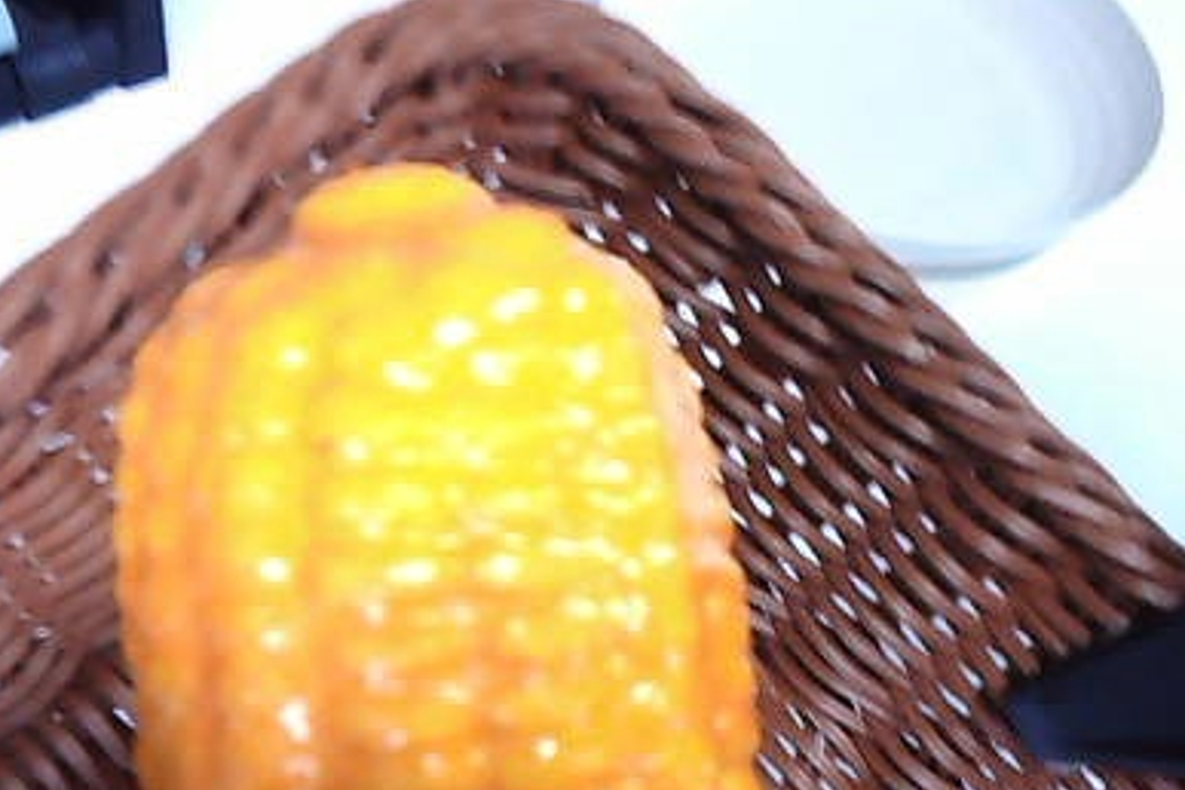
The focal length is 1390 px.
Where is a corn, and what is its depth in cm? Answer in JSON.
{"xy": [433, 589], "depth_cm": 9.3}
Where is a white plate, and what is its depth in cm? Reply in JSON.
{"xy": [956, 84], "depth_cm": 51.6}
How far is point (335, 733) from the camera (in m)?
0.095
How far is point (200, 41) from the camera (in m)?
0.480
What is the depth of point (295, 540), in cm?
9.4
